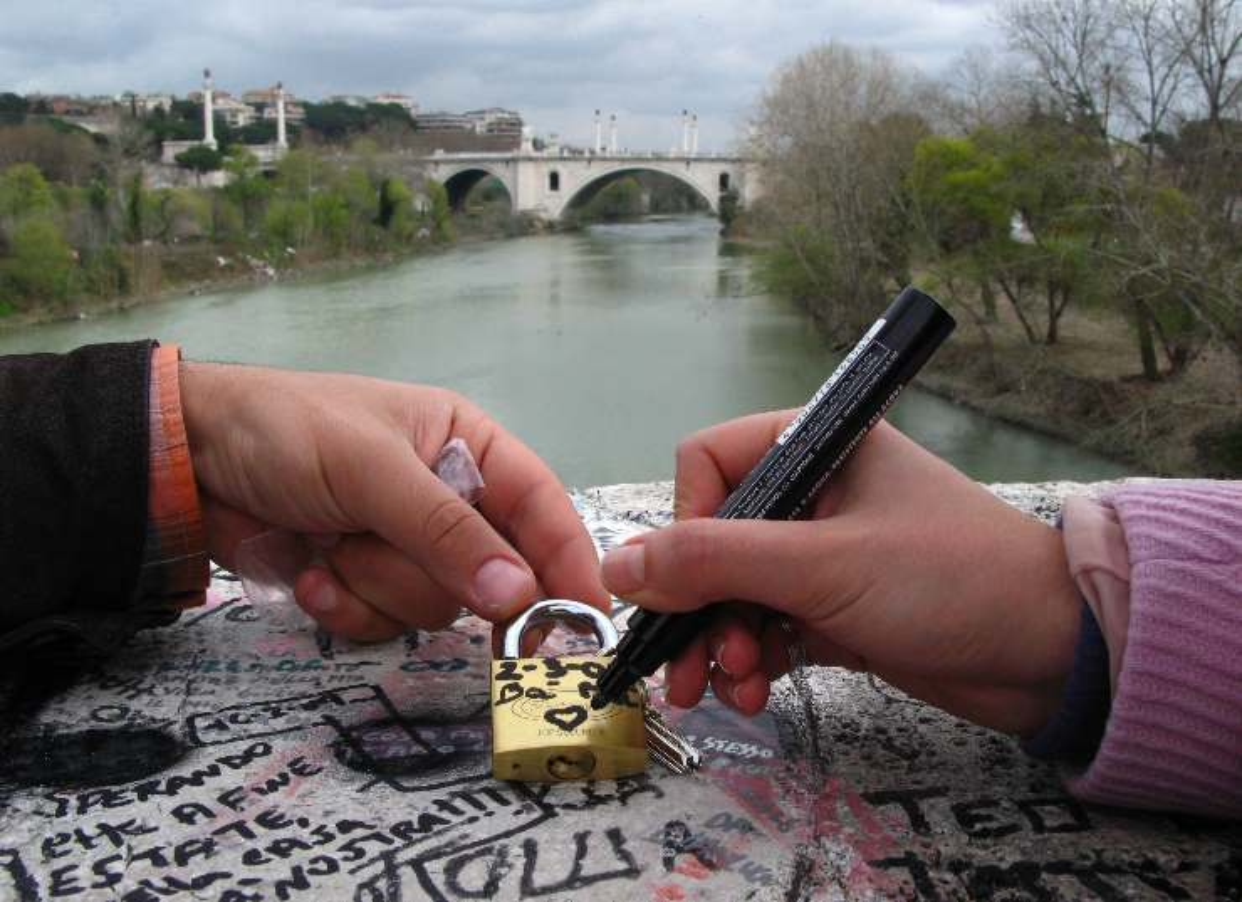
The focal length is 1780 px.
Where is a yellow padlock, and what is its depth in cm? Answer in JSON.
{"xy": [563, 707], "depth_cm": 46.9}
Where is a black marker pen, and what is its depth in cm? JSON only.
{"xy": [798, 462], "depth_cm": 45.3}
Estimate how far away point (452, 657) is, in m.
0.57
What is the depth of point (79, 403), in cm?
50.7
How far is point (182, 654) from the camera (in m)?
0.57
